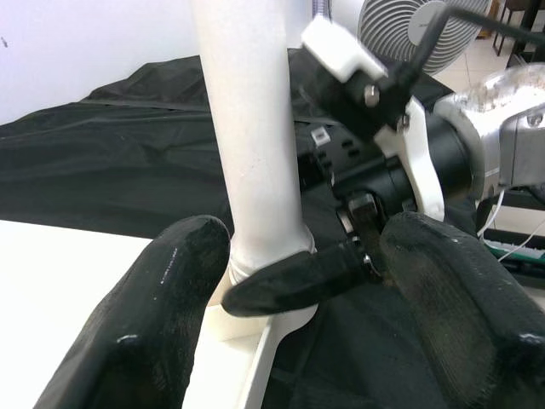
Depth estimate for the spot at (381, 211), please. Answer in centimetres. Around 15.4 cm.
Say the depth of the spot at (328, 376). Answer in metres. Around 0.209 m.
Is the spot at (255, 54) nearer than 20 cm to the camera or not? Yes.
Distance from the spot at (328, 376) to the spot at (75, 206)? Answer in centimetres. Around 29.9 cm.
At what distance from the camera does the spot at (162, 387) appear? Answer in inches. Around 2.4 in.
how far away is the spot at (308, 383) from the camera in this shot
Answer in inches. Around 8.1 in.
